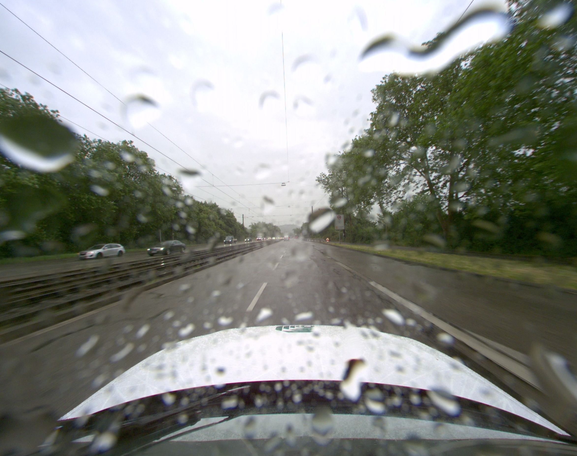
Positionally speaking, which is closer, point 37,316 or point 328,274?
point 37,316

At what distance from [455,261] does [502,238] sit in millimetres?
7277

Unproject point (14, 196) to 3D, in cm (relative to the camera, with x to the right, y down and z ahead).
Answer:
(-2233, -247, 1994)

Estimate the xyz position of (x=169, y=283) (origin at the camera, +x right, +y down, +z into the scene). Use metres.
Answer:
(-4.02, 1.87, 8.08)

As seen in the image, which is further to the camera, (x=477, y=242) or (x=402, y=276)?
(x=477, y=242)

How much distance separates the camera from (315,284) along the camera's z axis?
296 inches

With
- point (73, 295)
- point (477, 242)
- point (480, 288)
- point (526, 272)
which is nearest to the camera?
point (480, 288)

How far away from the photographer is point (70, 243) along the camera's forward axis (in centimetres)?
3227

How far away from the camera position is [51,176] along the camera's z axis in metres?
24.2

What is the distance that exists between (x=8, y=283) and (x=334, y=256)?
53.0ft

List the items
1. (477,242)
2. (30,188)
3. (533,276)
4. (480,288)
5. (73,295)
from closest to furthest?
(480,288) → (73,295) → (533,276) → (477,242) → (30,188)

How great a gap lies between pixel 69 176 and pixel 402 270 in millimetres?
32459

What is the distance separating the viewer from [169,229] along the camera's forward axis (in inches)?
2003

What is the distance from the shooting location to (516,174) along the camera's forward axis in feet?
47.0

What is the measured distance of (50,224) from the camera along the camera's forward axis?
26.8 meters

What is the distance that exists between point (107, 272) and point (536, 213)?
2538cm

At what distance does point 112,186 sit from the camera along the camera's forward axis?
1248 inches

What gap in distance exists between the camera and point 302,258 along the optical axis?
1664cm

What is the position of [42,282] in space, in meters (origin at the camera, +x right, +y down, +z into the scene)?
(-9.74, 2.15, 9.58)

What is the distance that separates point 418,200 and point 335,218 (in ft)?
98.7

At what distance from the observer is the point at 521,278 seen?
7.65 metres

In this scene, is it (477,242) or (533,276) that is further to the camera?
(477,242)

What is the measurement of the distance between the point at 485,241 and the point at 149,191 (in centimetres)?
4263
